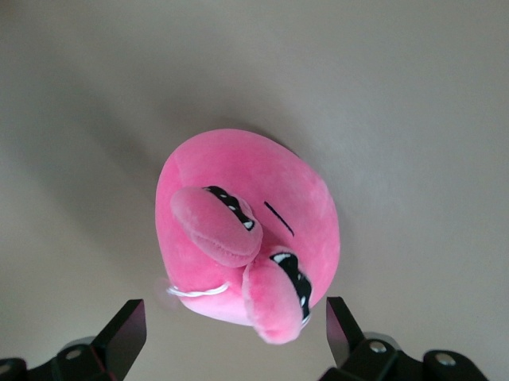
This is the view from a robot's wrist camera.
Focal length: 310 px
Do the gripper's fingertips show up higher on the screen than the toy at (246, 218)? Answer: no
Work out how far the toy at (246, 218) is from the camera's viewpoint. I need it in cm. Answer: 18.3 centimetres
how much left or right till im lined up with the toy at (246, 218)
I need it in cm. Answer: 0.5 centimetres to the right
